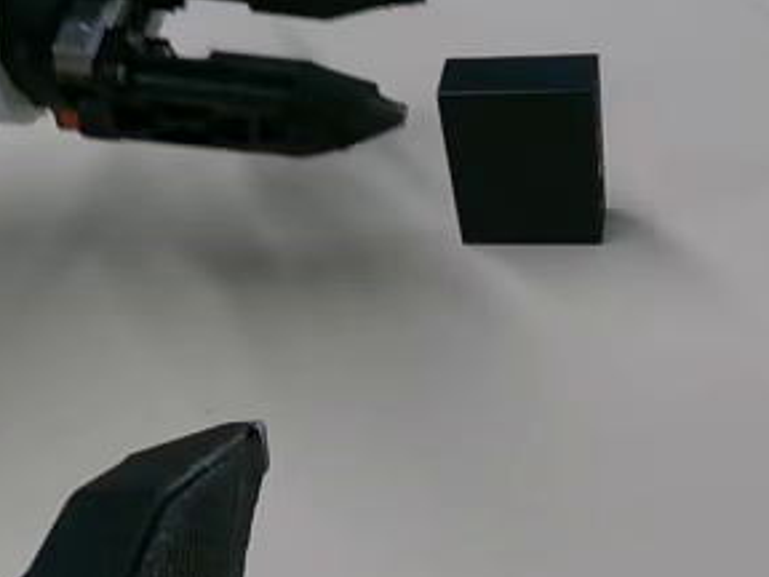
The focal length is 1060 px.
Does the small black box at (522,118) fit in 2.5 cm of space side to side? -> No
